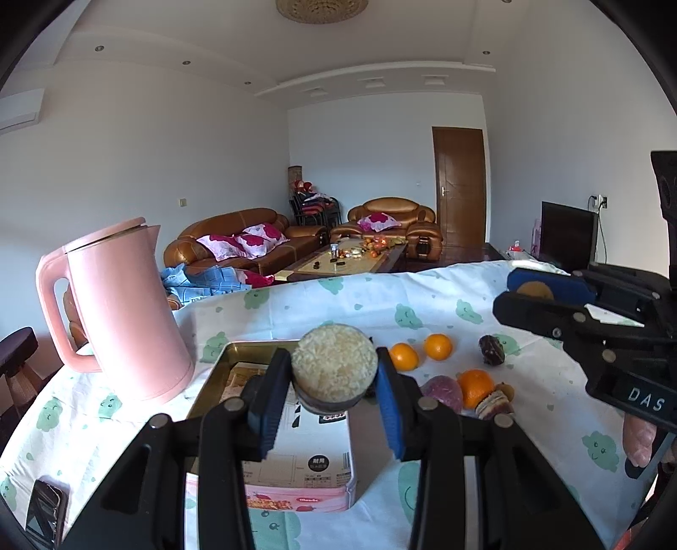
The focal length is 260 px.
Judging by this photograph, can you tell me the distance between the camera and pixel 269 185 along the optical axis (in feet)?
12.773

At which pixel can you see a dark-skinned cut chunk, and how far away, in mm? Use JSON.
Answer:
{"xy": [334, 372], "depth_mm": 104}

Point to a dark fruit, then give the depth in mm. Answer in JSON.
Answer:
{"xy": [490, 349], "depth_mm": 283}

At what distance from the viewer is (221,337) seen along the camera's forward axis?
0.386m

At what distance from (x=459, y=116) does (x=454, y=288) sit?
14.548 ft

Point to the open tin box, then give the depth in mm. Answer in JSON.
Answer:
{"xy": [220, 372], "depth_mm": 280}

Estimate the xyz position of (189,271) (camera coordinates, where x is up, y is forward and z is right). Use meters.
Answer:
(0.153, 1.942, -1.189)

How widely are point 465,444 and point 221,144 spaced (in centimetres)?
372.3

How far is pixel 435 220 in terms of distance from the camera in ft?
11.942

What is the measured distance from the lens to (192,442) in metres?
0.060

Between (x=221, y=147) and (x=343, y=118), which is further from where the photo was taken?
(x=343, y=118)

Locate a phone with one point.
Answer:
[47, 512]

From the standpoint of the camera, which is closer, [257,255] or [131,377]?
[131,377]

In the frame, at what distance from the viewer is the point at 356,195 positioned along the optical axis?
167.42 inches

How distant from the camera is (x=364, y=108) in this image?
366.0 centimetres

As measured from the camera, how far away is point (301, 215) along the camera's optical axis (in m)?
4.122

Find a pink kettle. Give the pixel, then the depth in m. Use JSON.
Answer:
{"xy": [122, 309], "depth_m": 0.224}

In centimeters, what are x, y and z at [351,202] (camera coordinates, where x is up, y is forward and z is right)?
(150.7, 431.9, 35.5)

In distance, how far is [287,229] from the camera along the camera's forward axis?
3671 millimetres

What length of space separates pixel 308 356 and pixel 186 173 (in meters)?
3.142

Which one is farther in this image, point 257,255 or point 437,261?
point 437,261

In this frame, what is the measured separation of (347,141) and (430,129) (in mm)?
1461
